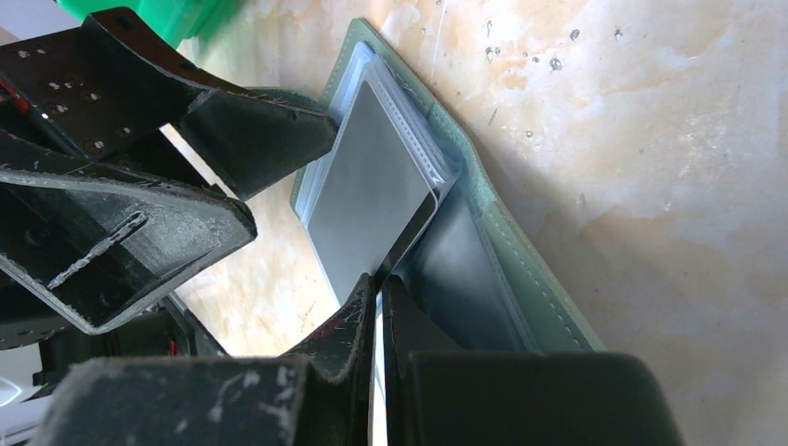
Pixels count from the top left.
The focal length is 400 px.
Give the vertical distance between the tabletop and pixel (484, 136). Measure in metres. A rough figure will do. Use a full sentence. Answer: Relative to the tabletop, the height of pixel (484, 136) is 0.00m.
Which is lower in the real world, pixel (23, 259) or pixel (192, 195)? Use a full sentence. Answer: Of pixel (23, 259) and pixel (192, 195), pixel (192, 195) is lower.
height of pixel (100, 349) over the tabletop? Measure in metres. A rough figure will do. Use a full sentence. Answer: Pixel (100, 349) is 0.09m above the tabletop.
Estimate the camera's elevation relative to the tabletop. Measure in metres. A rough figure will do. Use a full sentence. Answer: The lens's height over the tabletop is 0.10m.
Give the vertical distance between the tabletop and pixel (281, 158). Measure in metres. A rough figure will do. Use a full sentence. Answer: Pixel (281, 158) is 0.02m above the tabletop.
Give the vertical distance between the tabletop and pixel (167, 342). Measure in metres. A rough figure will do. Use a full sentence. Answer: Pixel (167, 342) is 0.02m above the tabletop.
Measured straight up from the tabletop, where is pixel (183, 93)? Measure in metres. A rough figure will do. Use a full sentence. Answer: Pixel (183, 93) is 0.05m above the tabletop.
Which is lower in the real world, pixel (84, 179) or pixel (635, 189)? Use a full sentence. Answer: Of pixel (84, 179) and pixel (635, 189), pixel (635, 189) is lower.
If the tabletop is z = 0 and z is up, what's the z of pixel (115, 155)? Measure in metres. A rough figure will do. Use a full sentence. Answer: Relative to the tabletop, the height of pixel (115, 155) is 0.08m.
